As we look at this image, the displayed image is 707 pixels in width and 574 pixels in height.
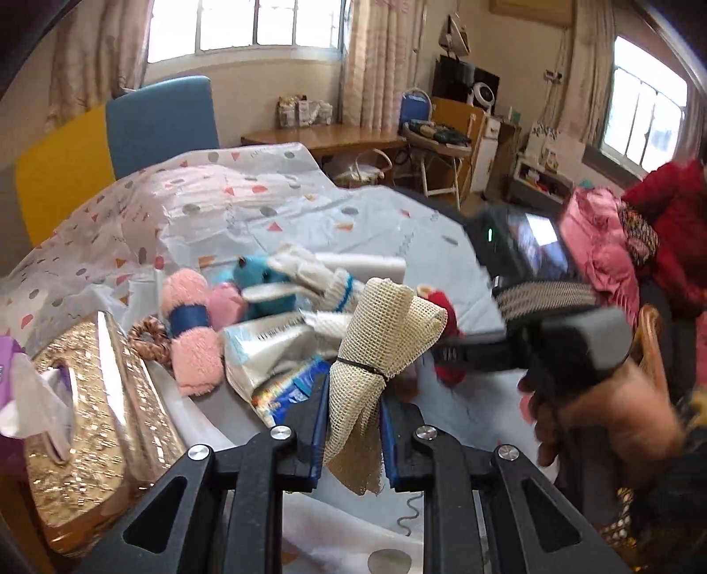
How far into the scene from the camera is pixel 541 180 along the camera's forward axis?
174.4 cm

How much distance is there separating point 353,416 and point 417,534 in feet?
0.470

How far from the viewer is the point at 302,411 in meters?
0.088

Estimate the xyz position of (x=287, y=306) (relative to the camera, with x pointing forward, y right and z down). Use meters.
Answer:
(0.272, -0.065, -0.002)

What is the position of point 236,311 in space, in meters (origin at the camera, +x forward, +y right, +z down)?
(0.259, -0.117, 0.003)

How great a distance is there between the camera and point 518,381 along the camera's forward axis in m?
0.243

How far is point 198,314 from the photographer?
23.0 cm

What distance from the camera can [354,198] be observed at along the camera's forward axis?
508mm

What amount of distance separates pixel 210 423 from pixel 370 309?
0.190 metres

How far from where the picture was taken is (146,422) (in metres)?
0.125

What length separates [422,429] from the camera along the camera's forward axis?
7.5cm

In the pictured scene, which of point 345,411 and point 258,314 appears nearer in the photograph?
point 345,411

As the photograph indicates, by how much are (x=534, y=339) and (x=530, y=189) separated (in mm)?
2435

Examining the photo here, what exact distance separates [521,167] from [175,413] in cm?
272.5

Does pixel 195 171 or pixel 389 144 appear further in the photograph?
pixel 389 144

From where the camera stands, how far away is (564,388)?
9.2cm

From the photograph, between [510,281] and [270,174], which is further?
[270,174]

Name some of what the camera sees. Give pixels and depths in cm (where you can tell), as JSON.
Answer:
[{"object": "white wipes pack", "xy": [265, 349], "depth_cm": 21.6}, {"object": "pink towel roll", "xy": [190, 327], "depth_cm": 21.9}, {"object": "beige mesh cloth roll", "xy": [380, 336]}, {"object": "gold tissue box", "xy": [89, 424]}, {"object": "teal plush", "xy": [279, 304], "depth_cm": 26.8}]
